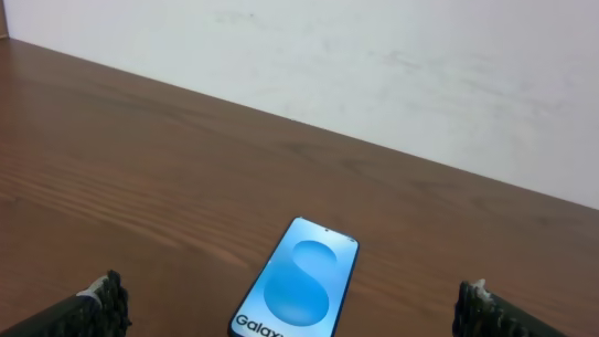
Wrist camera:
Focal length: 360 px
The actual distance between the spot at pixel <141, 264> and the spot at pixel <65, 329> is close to 0.238 m.
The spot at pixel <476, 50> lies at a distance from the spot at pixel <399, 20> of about 0.123 m.
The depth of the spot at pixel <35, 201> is 0.315 m.
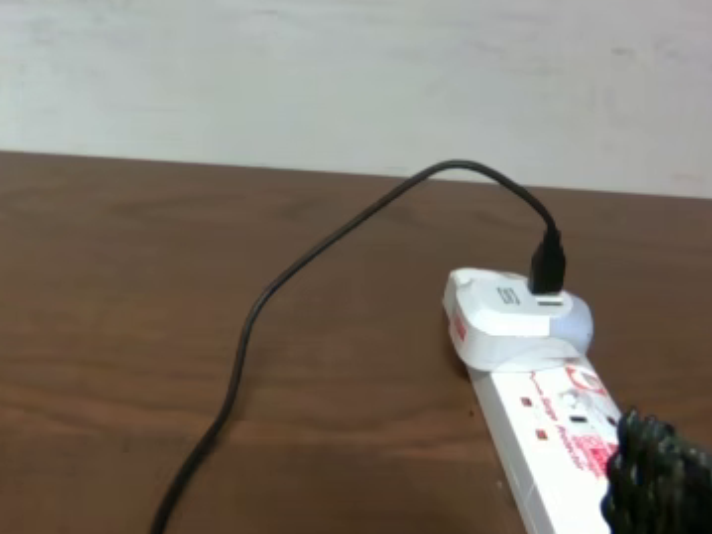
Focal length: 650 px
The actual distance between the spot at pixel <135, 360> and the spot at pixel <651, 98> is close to 0.508 m.
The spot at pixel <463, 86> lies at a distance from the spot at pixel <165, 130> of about 0.273 m.
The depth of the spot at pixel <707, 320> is 0.464 m.
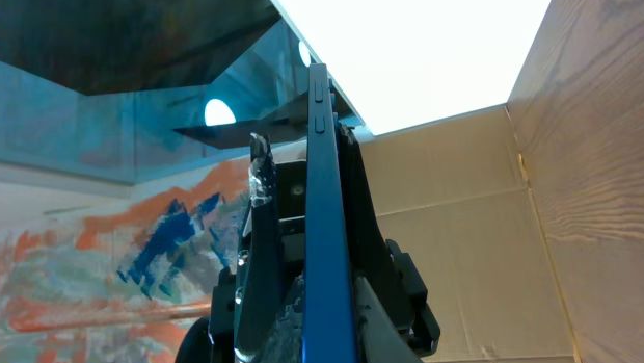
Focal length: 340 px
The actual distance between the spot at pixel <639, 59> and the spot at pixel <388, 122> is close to 0.571 m.
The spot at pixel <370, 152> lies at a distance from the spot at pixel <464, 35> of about 0.441 m.
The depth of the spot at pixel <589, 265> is 0.568 m.
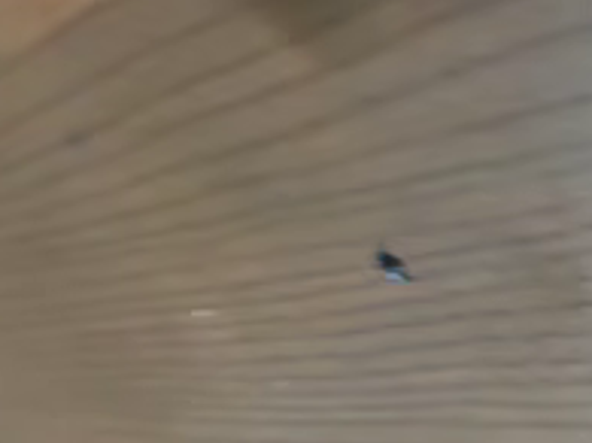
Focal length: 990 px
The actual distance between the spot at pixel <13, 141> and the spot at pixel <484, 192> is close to 0.089 m.
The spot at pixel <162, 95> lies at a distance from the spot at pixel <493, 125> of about 0.051 m.
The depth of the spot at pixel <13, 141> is 0.168 m.
